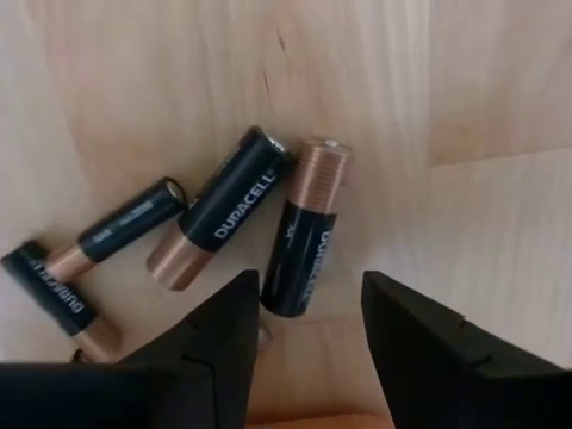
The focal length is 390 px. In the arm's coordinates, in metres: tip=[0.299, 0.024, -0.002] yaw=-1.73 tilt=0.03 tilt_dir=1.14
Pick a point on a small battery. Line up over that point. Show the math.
Small battery: at (308, 218)
Going straight down, the gripper lands at: (315, 282)
Offset right in the image ≈ -0.004 m
Offset up in the image ≈ 0.023 m
Image right, in the arm's axes = (cos(yaw), sin(yaw)) = (cos(-1.73), sin(-1.73)) = (-0.159, -0.987)
Image up, in the arm's axes = (-sin(yaw), cos(yaw)) = (0.987, -0.159)
Move = offset right · image right + offset up · image up = -0.004 · (-0.159, -0.987) + 0.023 · (0.987, -0.159) = (0.023, 0.000) m
Target = tip + move = (0.299, 0.024) + (0.023, 0.000) = (0.322, 0.024) m
Length of the move = √(0.023² + 0.000²) = 0.023 m
Lined up before moving (within 0.02 m)? 0.023 ≥ 0.02, so no
